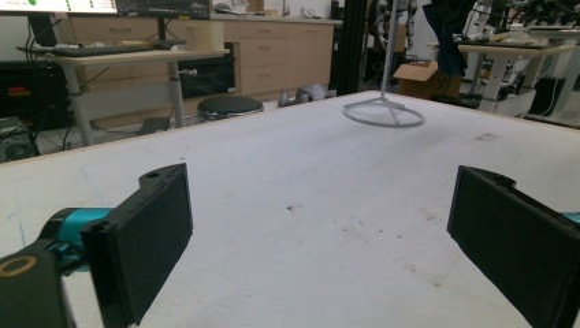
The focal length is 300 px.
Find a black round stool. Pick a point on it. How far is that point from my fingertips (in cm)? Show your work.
Where the fingertips would meet: at (315, 183), depth ≈ 11.4 cm
Black round stool: at (220, 107), depth ≈ 139.8 cm
Ahead = object depth - fingertip depth = 139.8 - 11.4 = 128.4 cm
Right of the fingertips ≈ -33.5 cm
Down from the fingertips ≈ -27.5 cm
Straight-line distance = √(ahead² + right² + down²) = √(128.4² + (-33.5)² + (-27.5)²) = 135.5 cm
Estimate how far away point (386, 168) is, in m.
0.327
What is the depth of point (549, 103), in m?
2.612
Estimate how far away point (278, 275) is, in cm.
18.5
